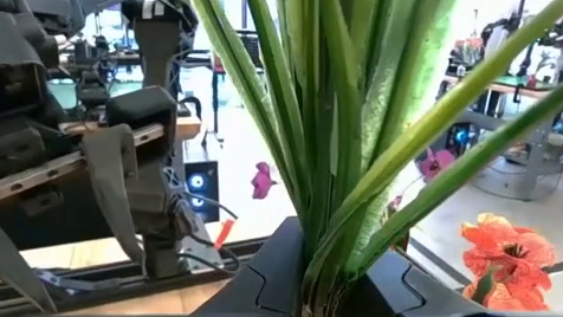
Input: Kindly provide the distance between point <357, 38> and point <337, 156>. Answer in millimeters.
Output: about 25 mm
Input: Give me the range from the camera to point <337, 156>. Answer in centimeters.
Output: about 8.4 cm
